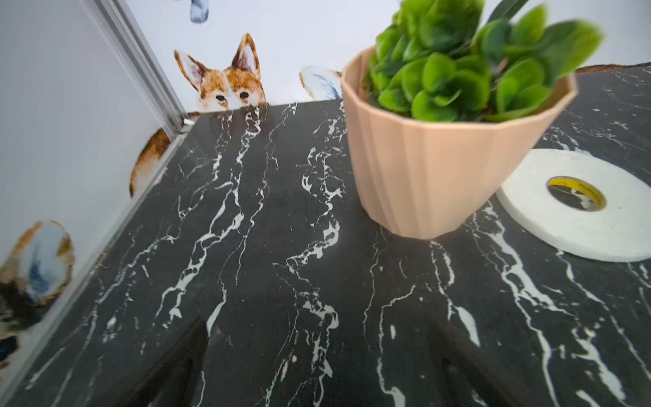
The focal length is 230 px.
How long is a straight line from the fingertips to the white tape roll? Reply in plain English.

The distance separating the white tape roll from the fingertips is 0.238 metres.

